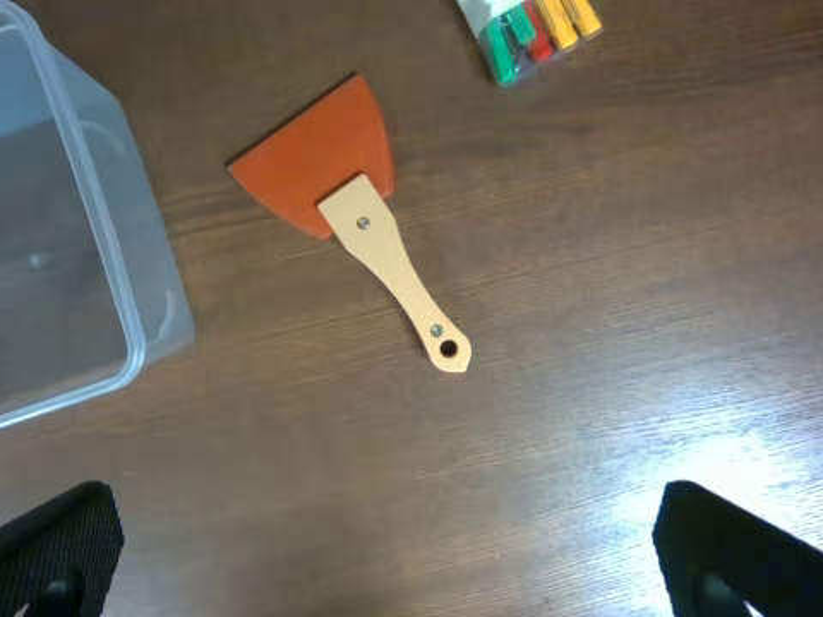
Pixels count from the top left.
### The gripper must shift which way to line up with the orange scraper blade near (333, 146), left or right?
Left.

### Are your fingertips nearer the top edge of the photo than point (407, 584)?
Yes.

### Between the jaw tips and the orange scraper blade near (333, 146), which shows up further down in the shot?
The jaw tips.

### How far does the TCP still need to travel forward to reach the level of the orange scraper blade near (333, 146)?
27 centimeters.

